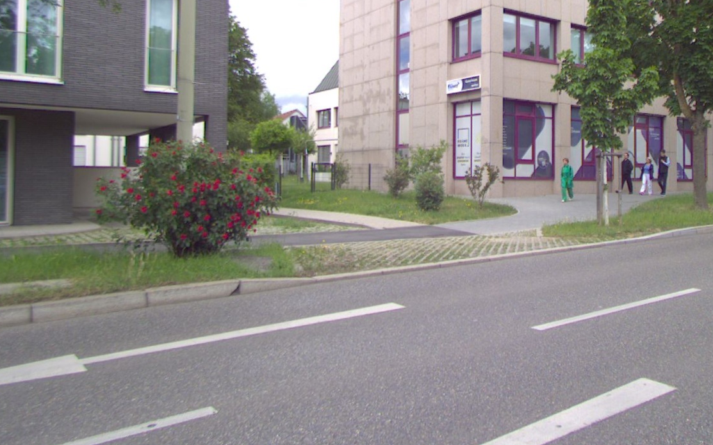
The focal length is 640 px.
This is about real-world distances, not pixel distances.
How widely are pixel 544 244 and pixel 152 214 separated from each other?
21.3 feet

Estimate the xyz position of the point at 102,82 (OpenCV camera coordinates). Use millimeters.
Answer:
(-6322, -3406, 16435)

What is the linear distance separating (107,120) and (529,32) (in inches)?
699

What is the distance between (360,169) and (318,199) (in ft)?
25.4

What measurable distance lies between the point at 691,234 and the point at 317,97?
165ft

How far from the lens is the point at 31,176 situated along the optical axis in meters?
17.2

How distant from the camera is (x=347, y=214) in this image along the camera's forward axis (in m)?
19.4

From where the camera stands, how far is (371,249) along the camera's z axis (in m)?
11.1

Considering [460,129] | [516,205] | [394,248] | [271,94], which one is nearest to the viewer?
[394,248]

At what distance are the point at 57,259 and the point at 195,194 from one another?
5.80 ft

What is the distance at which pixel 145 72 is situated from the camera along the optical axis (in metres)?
17.1

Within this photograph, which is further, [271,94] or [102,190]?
[271,94]

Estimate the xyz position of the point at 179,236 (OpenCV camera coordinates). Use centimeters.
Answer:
(-230, 16, 871)

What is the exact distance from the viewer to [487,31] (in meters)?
22.7

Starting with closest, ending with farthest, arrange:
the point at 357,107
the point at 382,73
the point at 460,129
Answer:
the point at 460,129 < the point at 382,73 < the point at 357,107

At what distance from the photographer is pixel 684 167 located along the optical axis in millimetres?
29404

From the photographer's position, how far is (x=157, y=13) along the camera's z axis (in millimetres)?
17323

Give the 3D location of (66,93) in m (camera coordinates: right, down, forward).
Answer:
(-6.97, -3.03, 16.05)

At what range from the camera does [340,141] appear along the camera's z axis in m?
33.1

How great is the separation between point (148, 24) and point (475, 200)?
11.2m

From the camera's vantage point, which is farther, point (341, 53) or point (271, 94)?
point (271, 94)

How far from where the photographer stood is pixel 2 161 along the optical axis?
17083 mm

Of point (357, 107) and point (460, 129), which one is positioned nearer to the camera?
point (460, 129)
